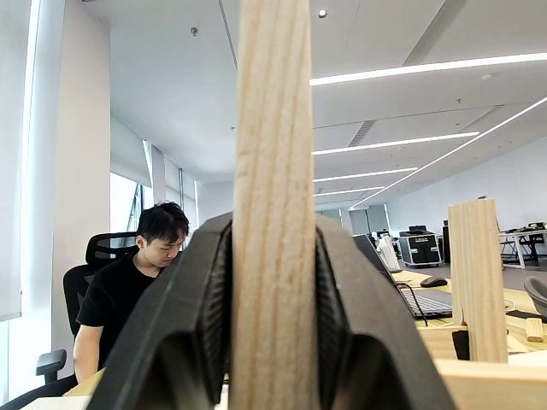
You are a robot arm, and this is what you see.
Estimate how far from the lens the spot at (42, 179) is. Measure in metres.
1.34 metres

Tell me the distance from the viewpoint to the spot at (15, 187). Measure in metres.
1.36 metres

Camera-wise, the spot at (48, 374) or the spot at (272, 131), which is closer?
the spot at (272, 131)

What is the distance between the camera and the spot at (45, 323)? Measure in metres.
1.24 metres

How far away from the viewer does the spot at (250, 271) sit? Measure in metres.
0.06 metres

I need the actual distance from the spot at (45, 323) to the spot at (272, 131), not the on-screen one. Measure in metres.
1.70 metres

